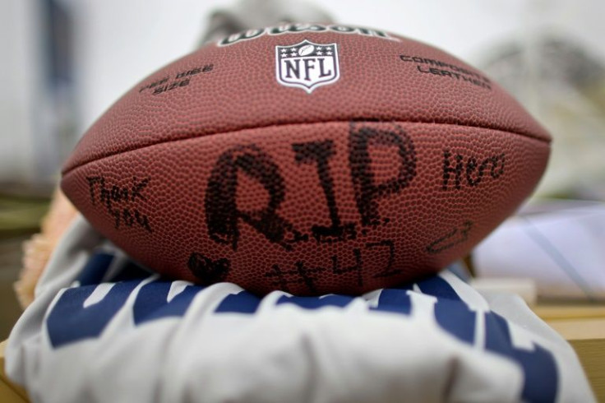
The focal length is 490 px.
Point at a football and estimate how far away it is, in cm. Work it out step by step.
Location: (308, 162)
Edge pixels: (62, 178), (548, 145)
Size in pixels = √((548 - 62)² + (178 - 145)²) = 487 px
Real size ≈ 27.5 cm
Distance from the camera = focal length × real size / size in pixels = 490 × 27.5 / 487 = 27.7 cm
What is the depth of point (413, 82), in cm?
28.4
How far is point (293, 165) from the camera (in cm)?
26.0
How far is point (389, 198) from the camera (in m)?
0.266
